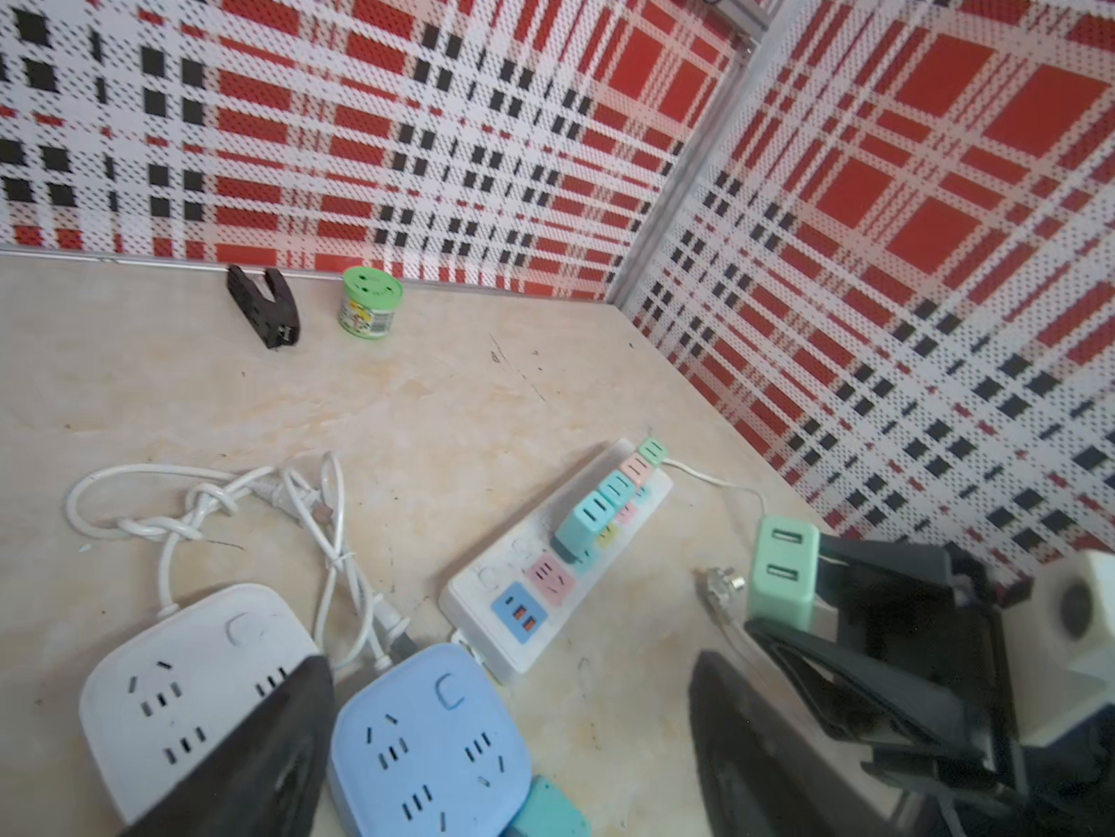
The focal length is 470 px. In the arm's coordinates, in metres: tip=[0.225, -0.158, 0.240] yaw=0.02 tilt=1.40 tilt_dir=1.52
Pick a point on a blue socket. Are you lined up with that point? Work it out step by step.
Blue socket: pixel (426, 747)
Spot straight below the gripper: below the picture
Error right in the picture ≈ 0.030 m
Error up in the picture ≈ 0.060 m
Picture right, in the arm's axes = (cos(yaw), sin(yaw)) = (cos(0.02), sin(0.02)) = (1.000, 0.020)
Picture up, in the arm's axes = (-sin(yaw), cos(yaw)) = (-0.020, 1.000)
Move = error right · picture right + error up · picture up = 0.030 · (1.000, 0.020) + 0.060 · (-0.020, 1.000) = (0.029, 0.061) m
Goal = tip + move = (0.225, -0.158) + (0.029, 0.061) = (0.254, -0.097) m
Length of the move = √(0.029² + 0.061²) = 0.068 m
Lined up (within 0.02 m)? 0.068 ≥ 0.02, so no
